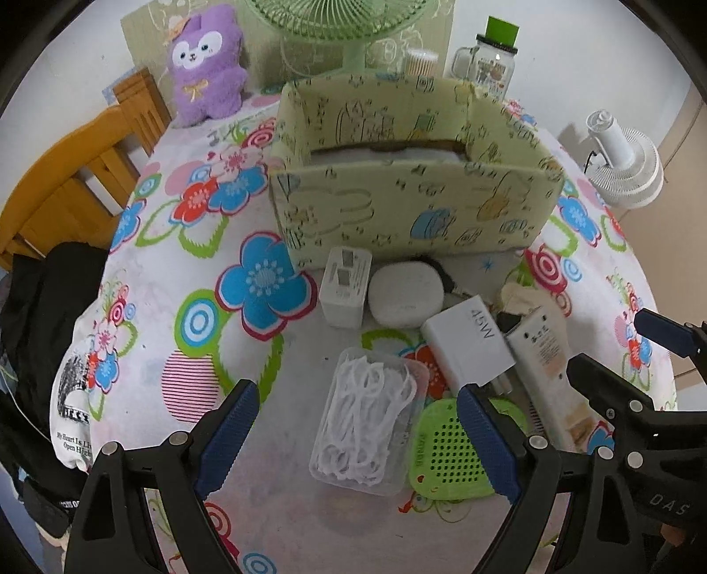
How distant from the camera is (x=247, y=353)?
185mm

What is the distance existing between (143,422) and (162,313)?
97mm

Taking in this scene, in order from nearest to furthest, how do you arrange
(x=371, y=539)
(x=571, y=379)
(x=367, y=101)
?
(x=571, y=379), (x=371, y=539), (x=367, y=101)

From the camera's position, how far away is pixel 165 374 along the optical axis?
176 millimetres

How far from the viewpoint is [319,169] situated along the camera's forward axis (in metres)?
0.119

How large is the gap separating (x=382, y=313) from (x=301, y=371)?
0.068m

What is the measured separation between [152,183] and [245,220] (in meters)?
0.199

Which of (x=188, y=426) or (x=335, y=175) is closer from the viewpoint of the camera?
(x=335, y=175)

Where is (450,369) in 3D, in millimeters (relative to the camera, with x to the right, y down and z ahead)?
(59, 39, 162)

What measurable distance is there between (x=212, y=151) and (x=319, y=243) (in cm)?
26.0

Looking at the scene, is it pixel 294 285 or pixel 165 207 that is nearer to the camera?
pixel 294 285

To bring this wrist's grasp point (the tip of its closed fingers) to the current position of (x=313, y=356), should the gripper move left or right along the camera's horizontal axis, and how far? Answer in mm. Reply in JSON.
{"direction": "left", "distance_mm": 29}

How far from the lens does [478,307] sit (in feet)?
0.563

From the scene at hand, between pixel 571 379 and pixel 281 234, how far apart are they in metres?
0.195

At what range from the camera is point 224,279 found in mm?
207

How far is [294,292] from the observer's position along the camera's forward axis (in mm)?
203

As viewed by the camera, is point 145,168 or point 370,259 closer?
point 370,259

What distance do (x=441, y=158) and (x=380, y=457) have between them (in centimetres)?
28.9

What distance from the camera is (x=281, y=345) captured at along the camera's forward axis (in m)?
0.188

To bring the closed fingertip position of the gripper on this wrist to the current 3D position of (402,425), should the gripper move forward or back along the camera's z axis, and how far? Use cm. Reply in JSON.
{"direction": "forward", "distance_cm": 3.7}

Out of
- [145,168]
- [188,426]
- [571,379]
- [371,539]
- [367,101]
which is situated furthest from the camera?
[145,168]

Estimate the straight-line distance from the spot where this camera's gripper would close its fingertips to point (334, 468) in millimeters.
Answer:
65

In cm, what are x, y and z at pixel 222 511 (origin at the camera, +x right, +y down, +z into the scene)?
(-9.8, 14.9, 13.9)

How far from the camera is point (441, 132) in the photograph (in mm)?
237

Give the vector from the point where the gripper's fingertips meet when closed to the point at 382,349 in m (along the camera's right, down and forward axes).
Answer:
(0.018, -0.006, 0.057)

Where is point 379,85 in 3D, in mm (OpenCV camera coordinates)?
(21, -204, 186)

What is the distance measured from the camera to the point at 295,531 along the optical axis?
0.137 metres
